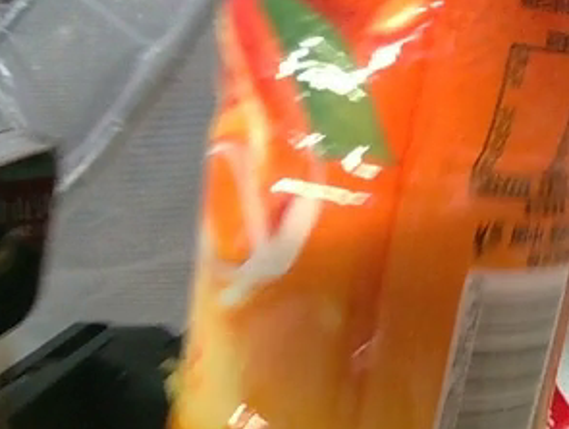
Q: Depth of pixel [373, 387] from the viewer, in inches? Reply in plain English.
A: The distance between the lens and pixel [373, 387] is 4.3 inches.
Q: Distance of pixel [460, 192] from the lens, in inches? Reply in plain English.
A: Seen from the camera, pixel [460, 192] lies at a depth of 3.8 inches.
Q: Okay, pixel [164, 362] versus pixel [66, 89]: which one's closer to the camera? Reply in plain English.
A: Pixel [164, 362] and pixel [66, 89] differ in depth, and the closer of them is pixel [164, 362].
